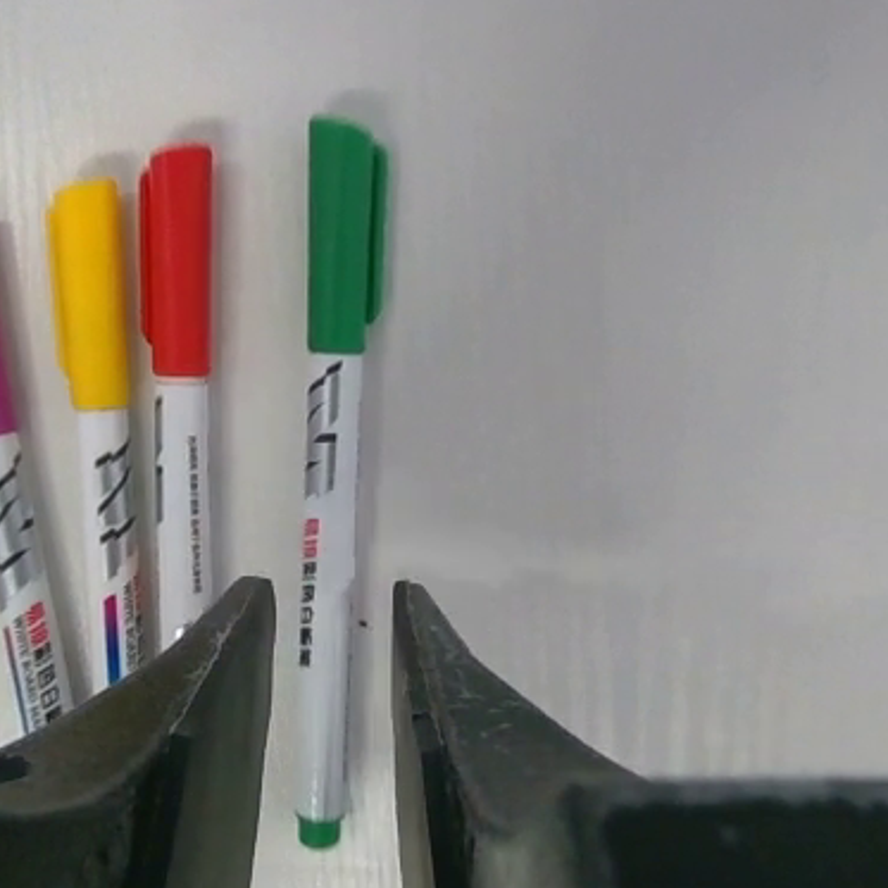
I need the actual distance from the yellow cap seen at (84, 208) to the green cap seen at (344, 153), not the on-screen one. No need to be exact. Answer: Approx. 48 mm
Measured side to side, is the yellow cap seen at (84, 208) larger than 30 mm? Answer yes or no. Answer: No
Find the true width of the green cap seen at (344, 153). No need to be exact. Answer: Approx. 14 mm
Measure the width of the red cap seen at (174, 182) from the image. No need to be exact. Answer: Approx. 13 mm
